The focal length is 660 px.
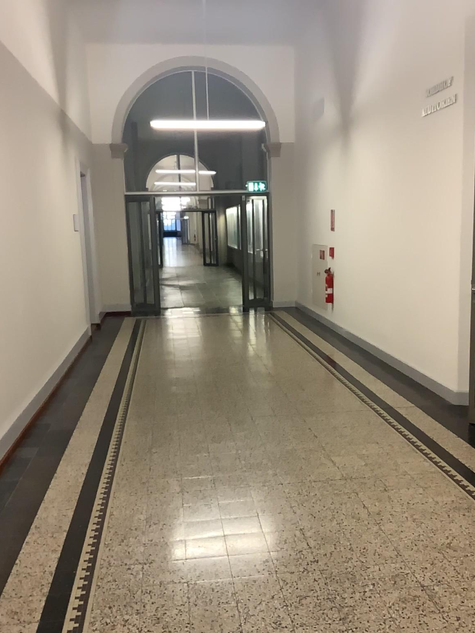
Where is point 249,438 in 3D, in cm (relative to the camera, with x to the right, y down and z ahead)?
(8, 89, 479)

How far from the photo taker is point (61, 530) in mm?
3416

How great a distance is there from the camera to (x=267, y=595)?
9.08ft

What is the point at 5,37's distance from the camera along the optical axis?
190 inches

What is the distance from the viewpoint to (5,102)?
15.7ft

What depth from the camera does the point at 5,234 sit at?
4.71 meters

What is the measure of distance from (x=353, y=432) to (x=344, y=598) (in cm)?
217

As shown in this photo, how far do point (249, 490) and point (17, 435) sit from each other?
6.27 ft

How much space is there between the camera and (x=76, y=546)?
3.25 metres

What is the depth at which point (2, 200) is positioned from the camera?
4.66 meters

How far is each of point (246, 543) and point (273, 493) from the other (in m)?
0.61

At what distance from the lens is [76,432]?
4.95 meters

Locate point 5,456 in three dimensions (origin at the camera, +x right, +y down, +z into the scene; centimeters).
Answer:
(-154, 93, 441)

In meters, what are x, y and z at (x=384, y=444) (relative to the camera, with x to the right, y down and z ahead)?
(1.03, 0.89, 4.55)

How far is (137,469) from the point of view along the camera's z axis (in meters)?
4.24
